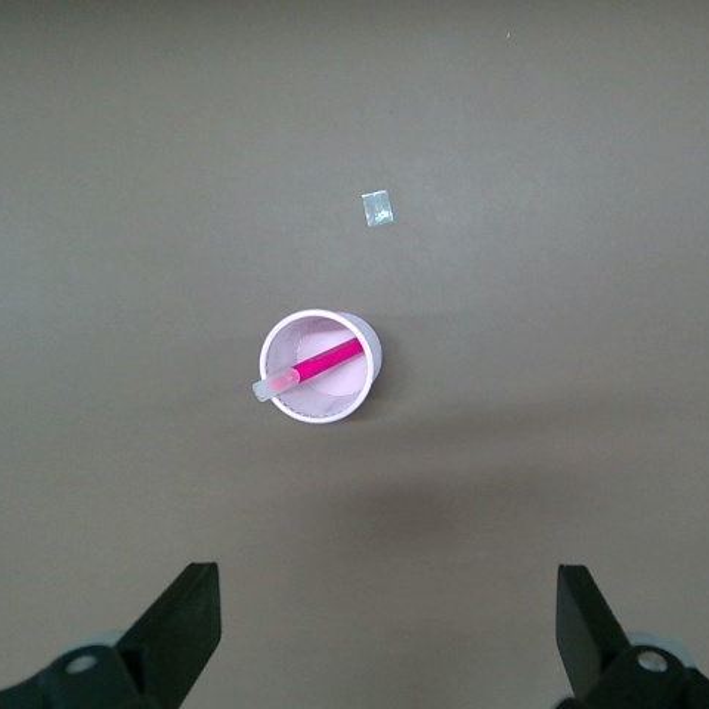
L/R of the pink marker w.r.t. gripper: left
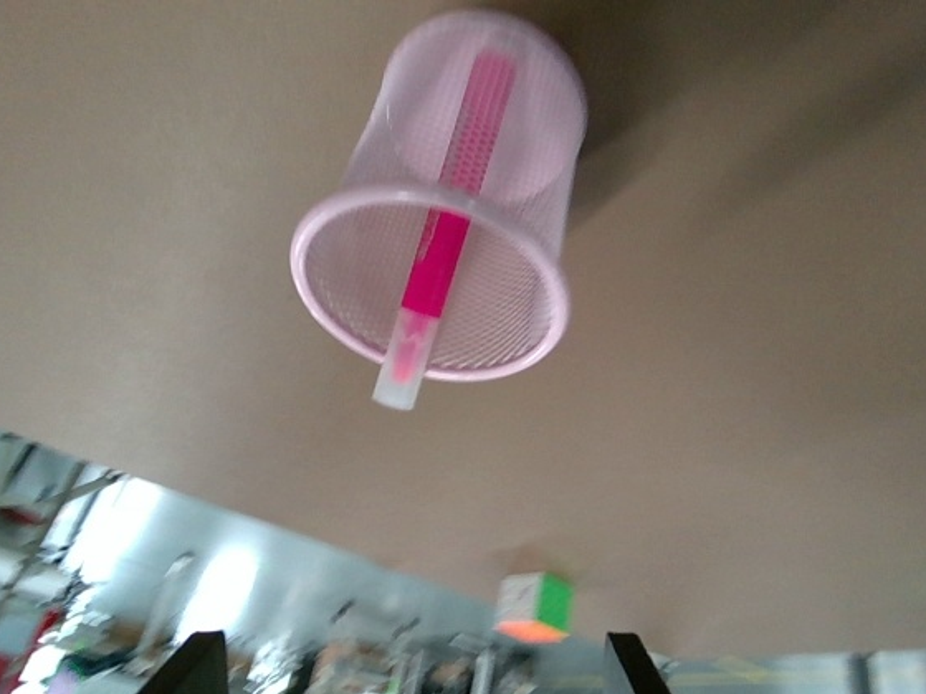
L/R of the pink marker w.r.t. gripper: right
